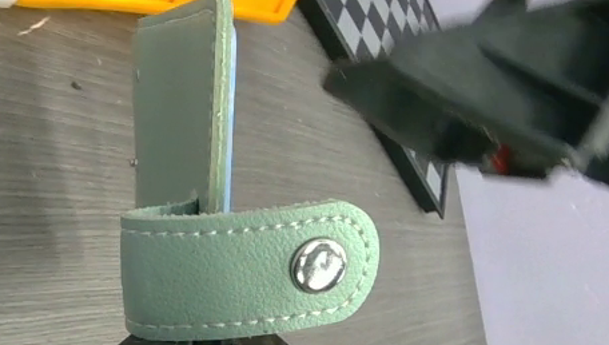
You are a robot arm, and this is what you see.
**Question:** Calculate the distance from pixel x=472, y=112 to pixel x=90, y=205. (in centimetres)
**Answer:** 18.6cm

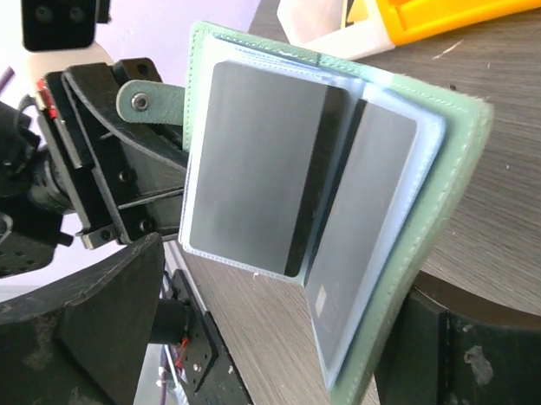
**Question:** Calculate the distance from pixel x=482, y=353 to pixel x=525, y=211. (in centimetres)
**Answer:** 19.9cm

